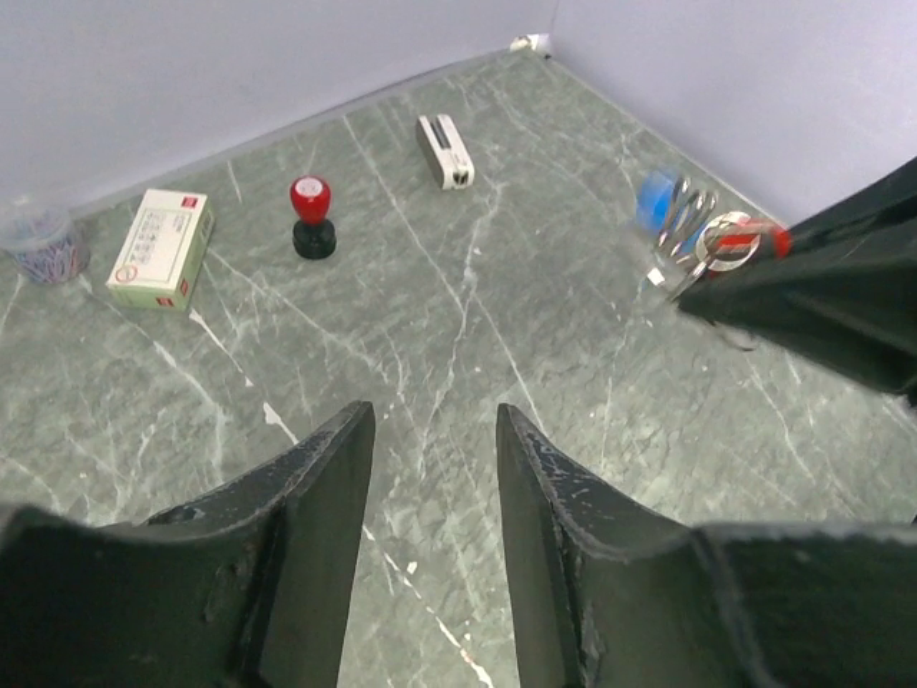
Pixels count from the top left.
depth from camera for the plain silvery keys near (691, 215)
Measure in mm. 205
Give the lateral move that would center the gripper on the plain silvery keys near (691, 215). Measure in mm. right: 84
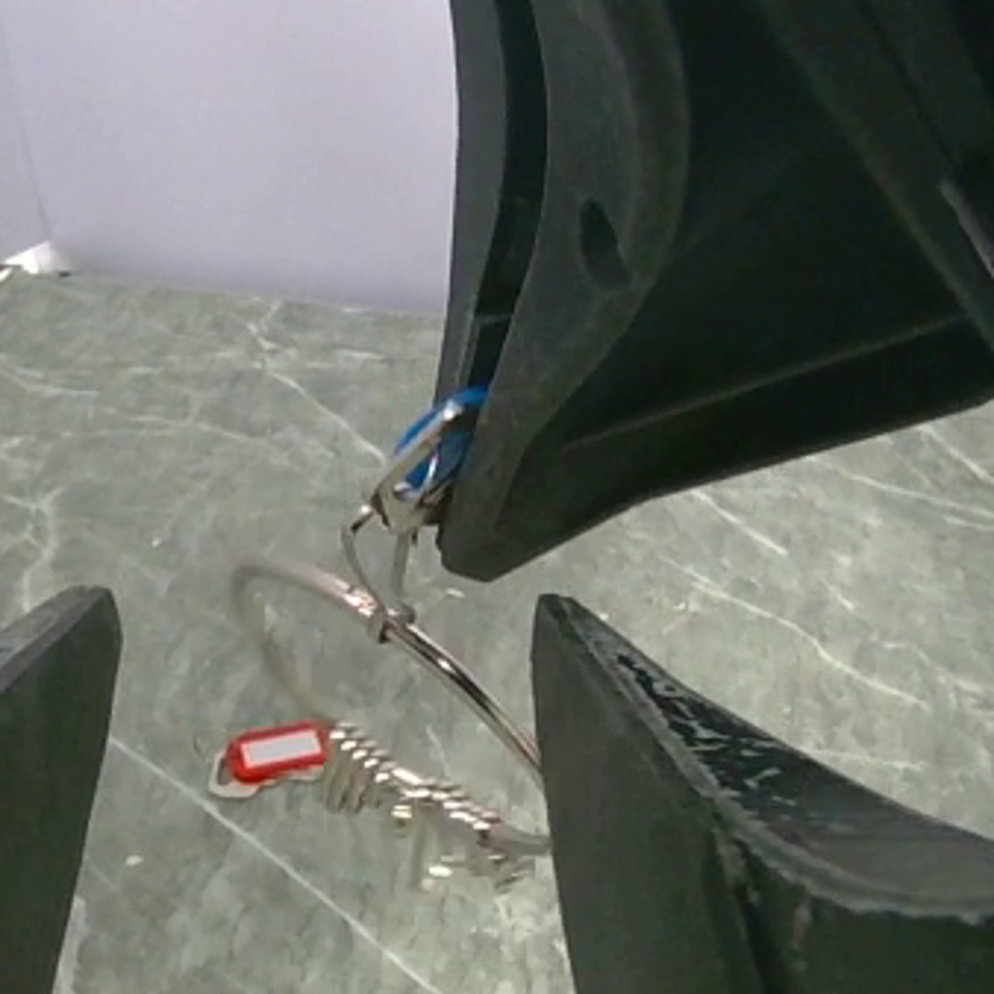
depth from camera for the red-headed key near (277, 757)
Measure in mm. 448
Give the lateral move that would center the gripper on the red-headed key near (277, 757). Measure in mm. left: 38
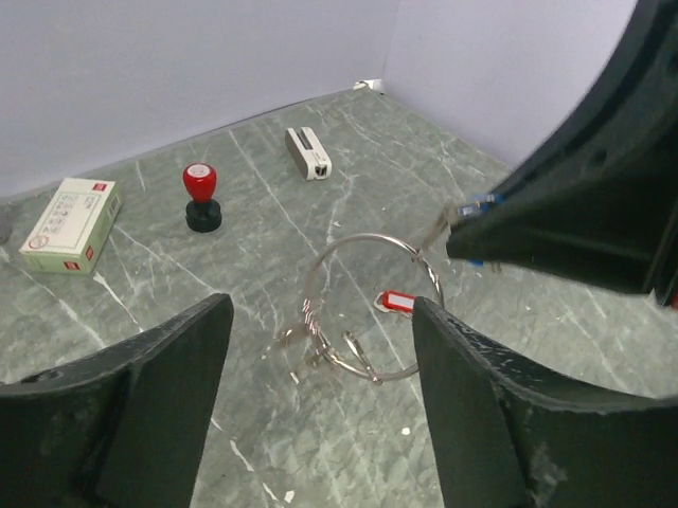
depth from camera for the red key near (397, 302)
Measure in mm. 456
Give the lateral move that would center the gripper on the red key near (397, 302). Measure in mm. right: 62
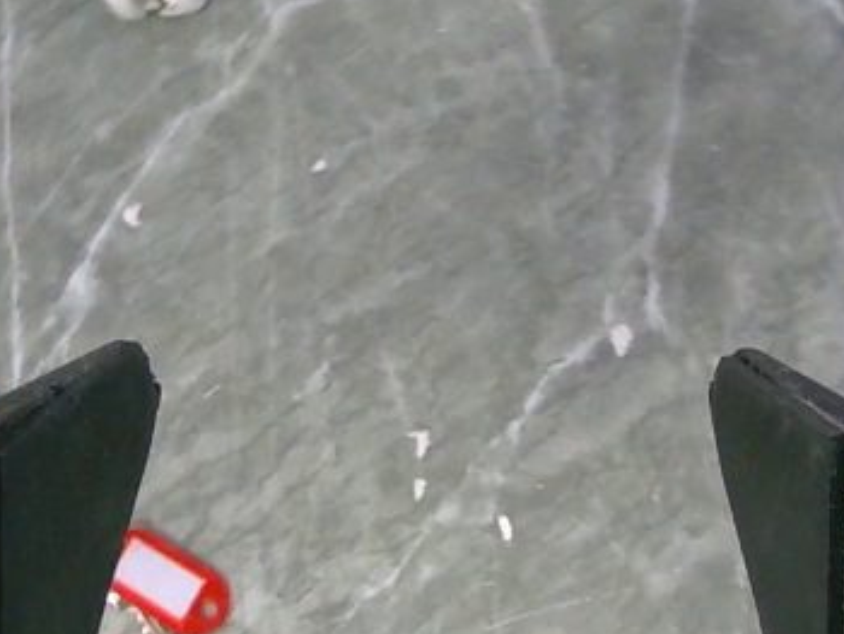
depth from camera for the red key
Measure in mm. 316
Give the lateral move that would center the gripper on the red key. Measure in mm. left: 97
